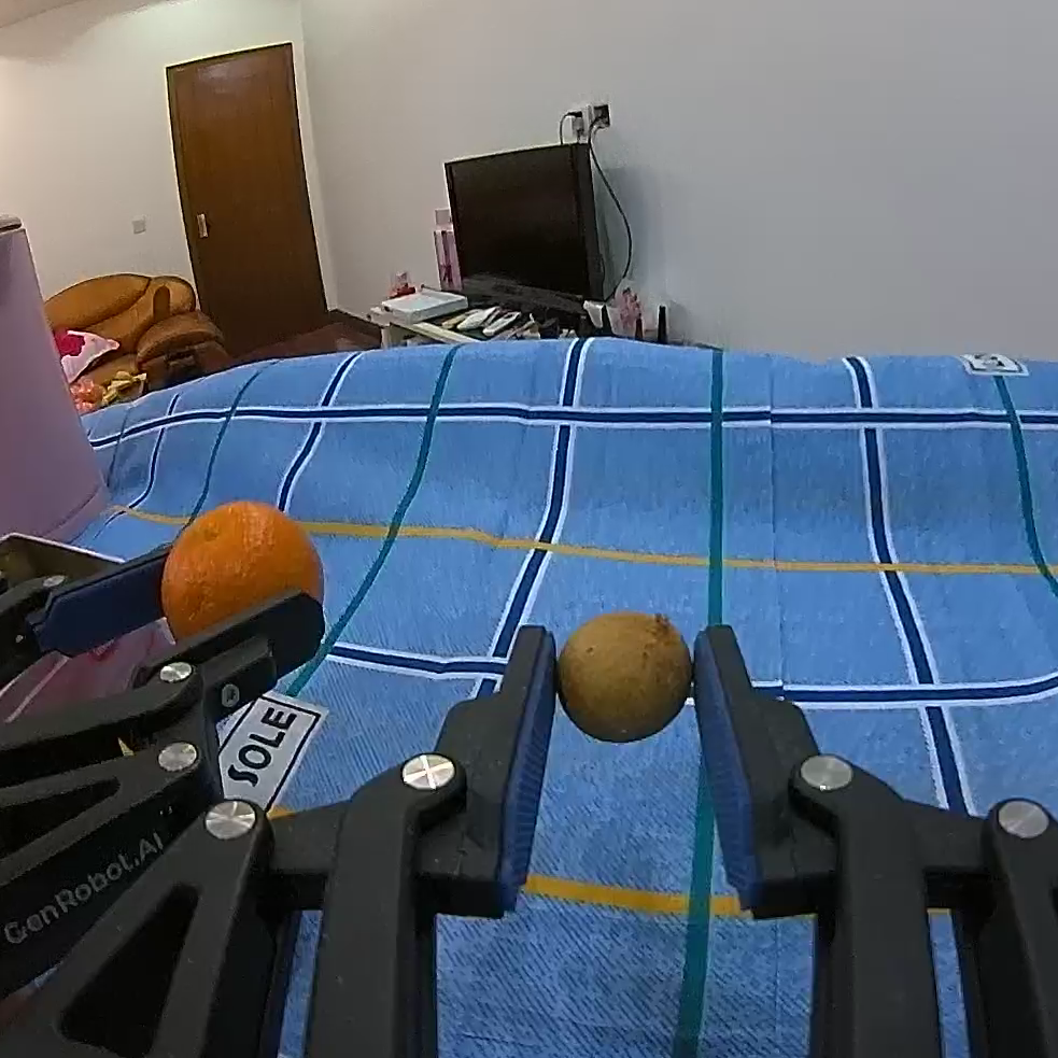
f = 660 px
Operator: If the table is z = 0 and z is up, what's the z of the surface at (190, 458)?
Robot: Its height is 0.9in.
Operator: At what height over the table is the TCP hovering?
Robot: I'd estimate 3.0in.
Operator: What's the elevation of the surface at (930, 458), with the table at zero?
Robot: It's 1.1in up.
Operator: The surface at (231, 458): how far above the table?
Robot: Its height is 1.0in.
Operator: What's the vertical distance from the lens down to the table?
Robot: It's 6.6in up.
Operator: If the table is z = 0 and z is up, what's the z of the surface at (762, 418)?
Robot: Its height is 1.5in.
